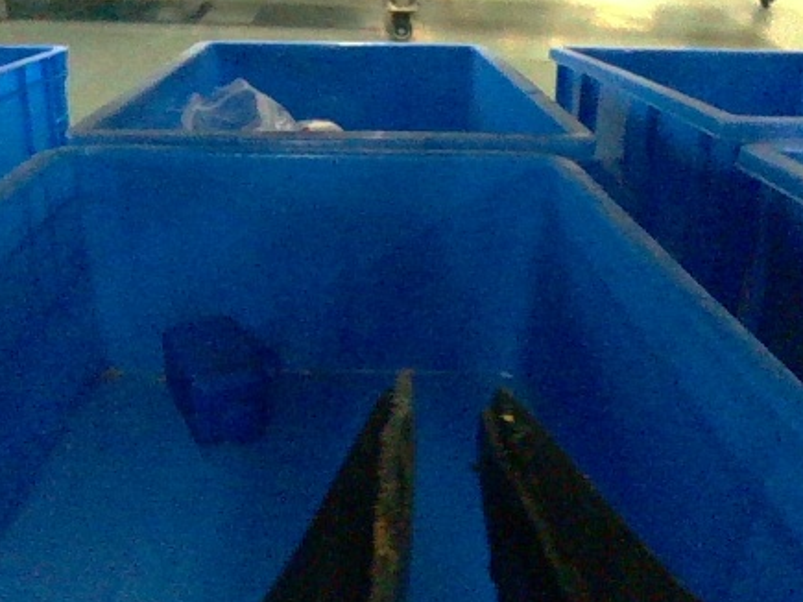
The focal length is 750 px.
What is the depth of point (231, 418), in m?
0.43
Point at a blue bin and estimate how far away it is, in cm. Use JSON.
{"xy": [432, 82], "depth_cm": 91.5}
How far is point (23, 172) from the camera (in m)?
0.41
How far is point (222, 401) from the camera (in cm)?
42.5
